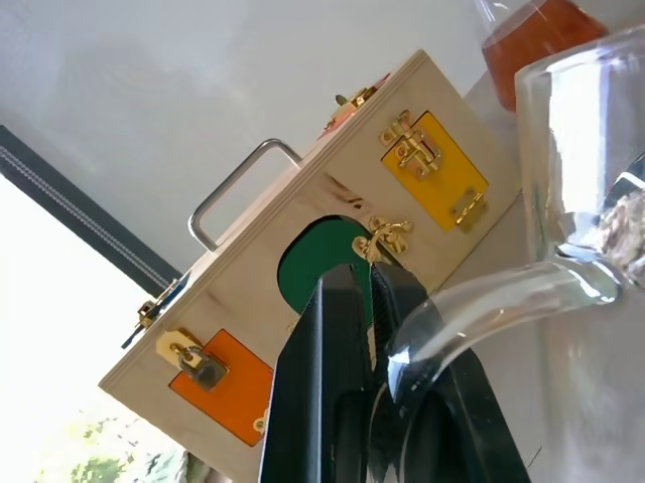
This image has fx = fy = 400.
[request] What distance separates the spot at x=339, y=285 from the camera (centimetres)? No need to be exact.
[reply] About 8 cm.
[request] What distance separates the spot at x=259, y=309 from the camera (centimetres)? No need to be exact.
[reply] About 23 cm.
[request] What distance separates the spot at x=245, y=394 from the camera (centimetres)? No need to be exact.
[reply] About 23 cm.
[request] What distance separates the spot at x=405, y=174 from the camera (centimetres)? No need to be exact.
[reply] About 24 cm.
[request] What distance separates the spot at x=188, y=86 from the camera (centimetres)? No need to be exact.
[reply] About 54 cm.
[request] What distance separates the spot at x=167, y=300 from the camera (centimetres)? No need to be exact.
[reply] About 23 cm.
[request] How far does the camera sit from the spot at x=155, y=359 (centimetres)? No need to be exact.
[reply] About 22 cm.
